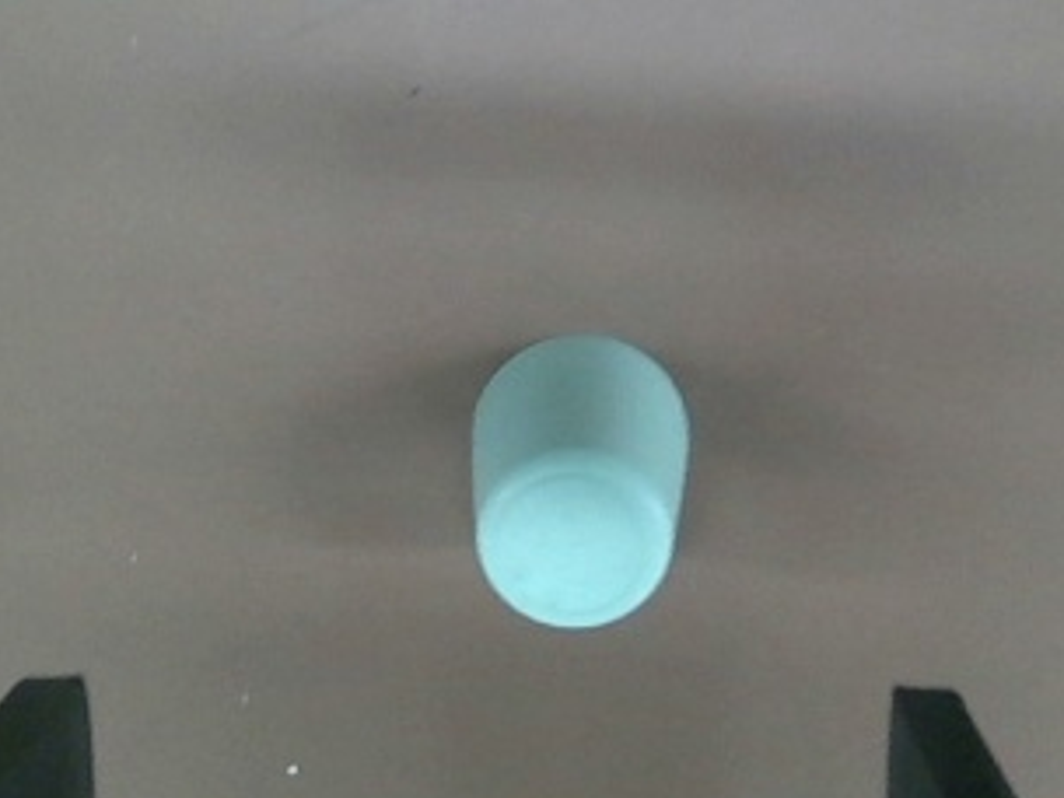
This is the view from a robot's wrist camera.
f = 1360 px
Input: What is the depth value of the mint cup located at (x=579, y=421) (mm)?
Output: I'd say 400 millimeters.
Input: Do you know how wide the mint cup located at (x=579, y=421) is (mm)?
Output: I'd estimate 62 millimeters.
